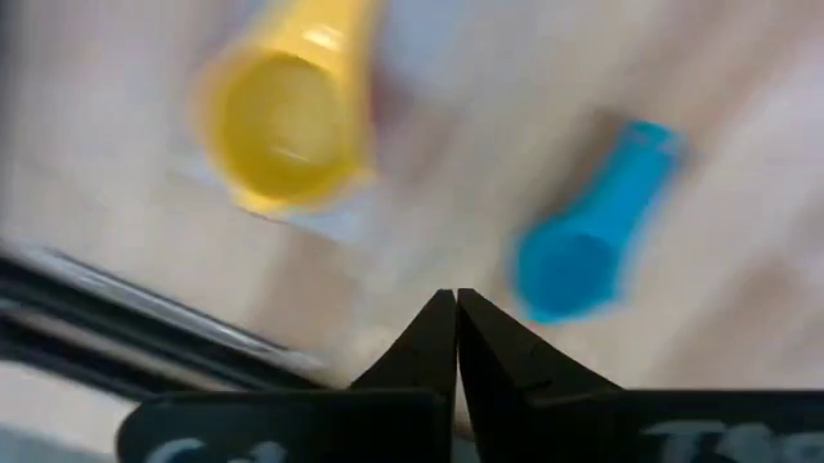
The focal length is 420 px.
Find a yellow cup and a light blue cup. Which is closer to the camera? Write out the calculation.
Yellow cup: at (285, 124), depth ≈ 21.9 cm
Light blue cup: at (571, 256), depth ≈ 27.0 cm
Depths: 21.9 < 27.0
Closer to the camera: yellow cup
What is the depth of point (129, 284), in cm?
30.9
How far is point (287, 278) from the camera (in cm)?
30.4
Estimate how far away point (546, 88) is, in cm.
24.6
